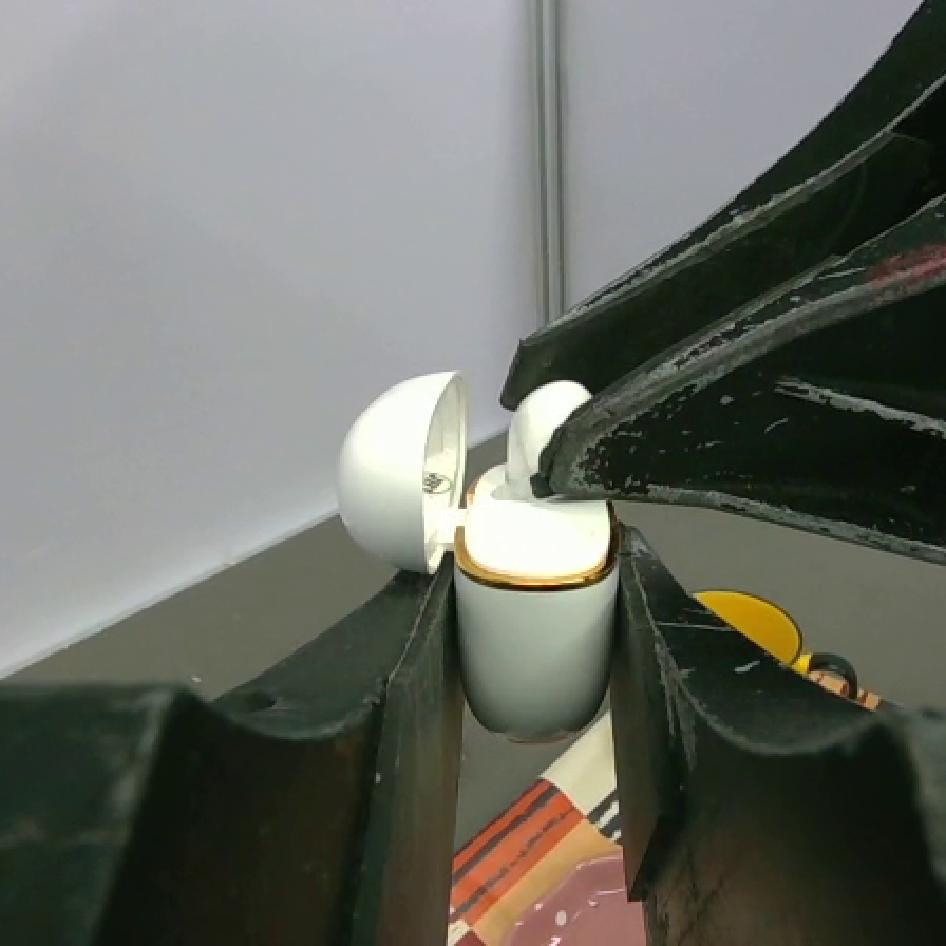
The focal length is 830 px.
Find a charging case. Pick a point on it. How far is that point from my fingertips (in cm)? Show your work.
Where the fingertips would meet: pixel (537, 547), depth: about 14.9 cm
Charging case: pixel (533, 560), depth: about 10.8 cm
Forward = object depth - fingertip depth = 10.8 - 14.9 = -4.1 cm
Right of the fingertips: about -0.1 cm
Down from the fingertips: about -0.3 cm
Straight-line distance = sqrt(forward^2 + right^2 + down^2) = sqrt((-4.1)^2 + (-0.1)^2 + (-0.3)^2) = 4.1 cm
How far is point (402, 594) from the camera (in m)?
0.108
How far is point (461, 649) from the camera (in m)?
0.112
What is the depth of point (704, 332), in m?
0.127
